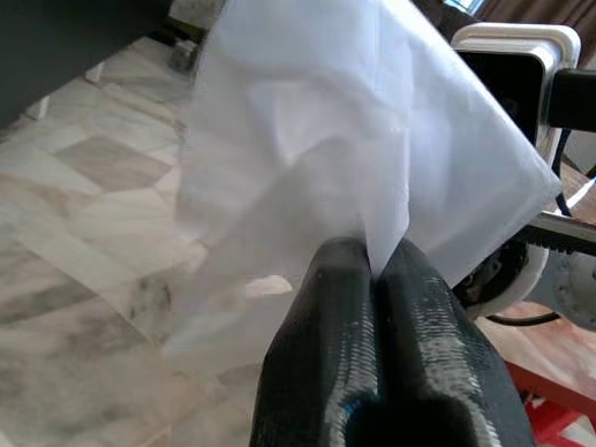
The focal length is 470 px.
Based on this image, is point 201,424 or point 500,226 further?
point 201,424

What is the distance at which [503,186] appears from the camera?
0.09 meters

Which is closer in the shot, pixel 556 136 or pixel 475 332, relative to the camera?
pixel 475 332

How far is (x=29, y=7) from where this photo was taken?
34.96 inches

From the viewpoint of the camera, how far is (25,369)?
2.938 feet

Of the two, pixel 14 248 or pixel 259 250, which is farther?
pixel 14 248

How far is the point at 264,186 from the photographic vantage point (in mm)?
118

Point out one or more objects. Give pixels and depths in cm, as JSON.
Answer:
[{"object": "sheet", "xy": [341, 141], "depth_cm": 9.4}]

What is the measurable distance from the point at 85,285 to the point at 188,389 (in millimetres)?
332

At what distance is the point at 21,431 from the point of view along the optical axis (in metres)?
0.83

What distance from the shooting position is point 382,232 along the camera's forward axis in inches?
3.18

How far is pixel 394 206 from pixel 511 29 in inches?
4.33

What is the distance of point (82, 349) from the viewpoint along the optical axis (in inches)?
37.92

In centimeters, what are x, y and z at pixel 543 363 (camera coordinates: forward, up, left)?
(35.1, -10.9, -19.1)

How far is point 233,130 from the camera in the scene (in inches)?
4.86

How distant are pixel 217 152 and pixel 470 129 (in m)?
0.07

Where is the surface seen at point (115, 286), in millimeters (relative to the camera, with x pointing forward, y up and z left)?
(1109, -146, 424)
